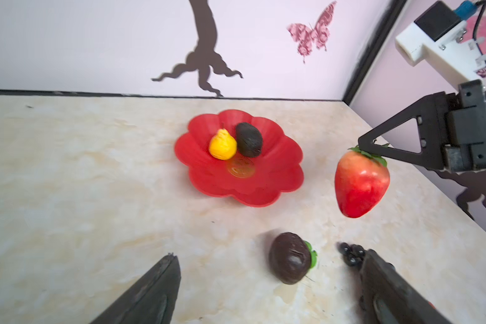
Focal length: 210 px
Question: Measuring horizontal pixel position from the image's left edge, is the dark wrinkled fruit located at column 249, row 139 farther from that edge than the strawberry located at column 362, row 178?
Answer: No.

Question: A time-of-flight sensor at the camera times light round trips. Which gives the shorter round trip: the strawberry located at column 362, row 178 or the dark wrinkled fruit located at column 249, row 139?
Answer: The strawberry.

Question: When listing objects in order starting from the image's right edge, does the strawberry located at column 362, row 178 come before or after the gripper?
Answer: Before.

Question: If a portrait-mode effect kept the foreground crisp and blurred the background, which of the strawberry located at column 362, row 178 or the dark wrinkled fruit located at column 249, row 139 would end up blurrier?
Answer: The dark wrinkled fruit.

